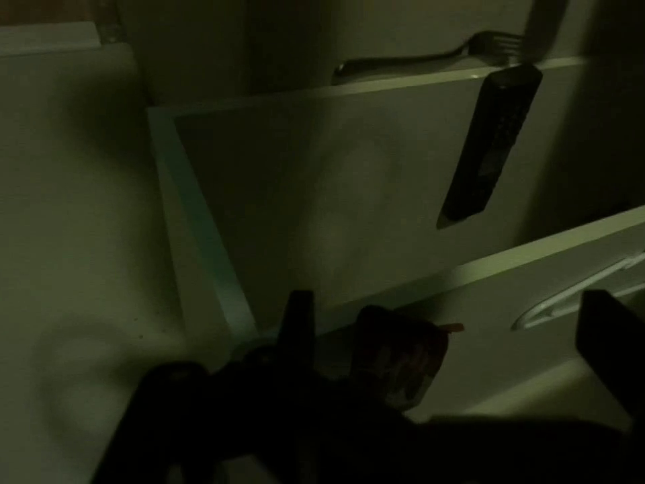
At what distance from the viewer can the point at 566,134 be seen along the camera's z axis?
0.548 meters

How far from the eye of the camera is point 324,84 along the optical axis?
38.1cm

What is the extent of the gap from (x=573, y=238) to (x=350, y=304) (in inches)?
6.46

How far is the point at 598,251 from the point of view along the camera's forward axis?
0.338 m

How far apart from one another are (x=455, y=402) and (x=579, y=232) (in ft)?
1.033

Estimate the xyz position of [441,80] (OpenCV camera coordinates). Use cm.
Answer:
(10.0, -13.5, 40.7)

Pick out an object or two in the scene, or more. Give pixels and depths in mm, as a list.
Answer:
- fork (403, 64): 395 mm
- pale panel (339, 202): 477 mm

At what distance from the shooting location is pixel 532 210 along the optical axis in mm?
666

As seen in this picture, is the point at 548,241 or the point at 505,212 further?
the point at 505,212

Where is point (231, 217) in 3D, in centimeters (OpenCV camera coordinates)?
(-7.7, -2.1, 42.6)

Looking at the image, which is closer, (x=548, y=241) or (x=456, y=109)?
(x=548, y=241)

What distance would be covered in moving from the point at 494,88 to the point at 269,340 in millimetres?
317

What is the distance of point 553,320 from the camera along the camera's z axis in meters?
0.448

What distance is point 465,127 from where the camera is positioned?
465 millimetres

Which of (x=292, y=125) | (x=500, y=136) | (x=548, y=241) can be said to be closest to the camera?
(x=548, y=241)

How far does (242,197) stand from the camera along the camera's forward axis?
41.4 cm

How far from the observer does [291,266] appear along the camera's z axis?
522 millimetres

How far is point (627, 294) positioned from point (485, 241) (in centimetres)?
21.0
